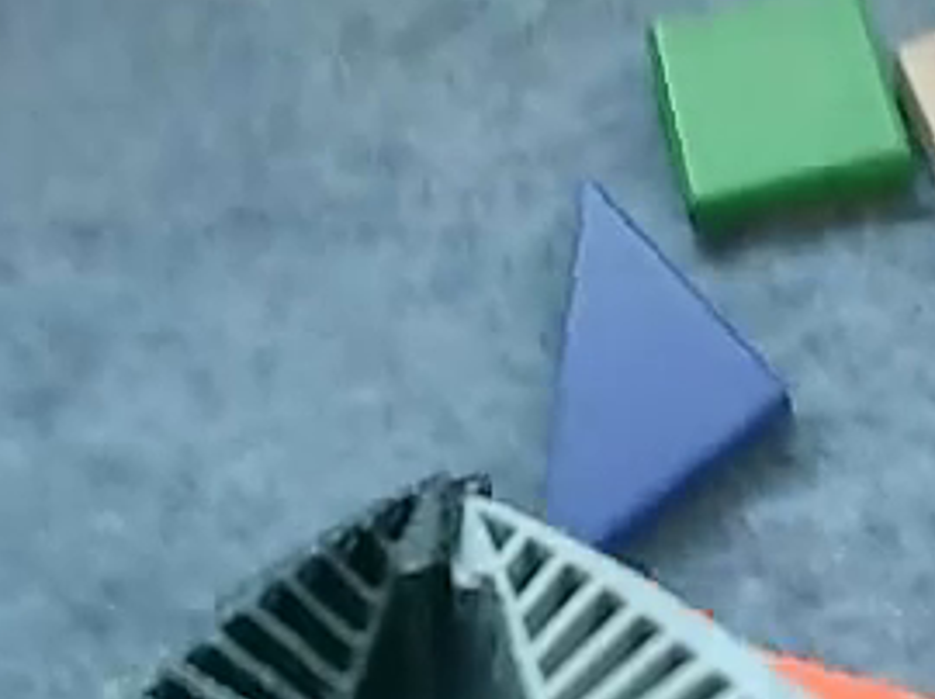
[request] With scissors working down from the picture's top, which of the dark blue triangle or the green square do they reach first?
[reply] the green square
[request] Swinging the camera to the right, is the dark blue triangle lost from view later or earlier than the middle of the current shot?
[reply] later
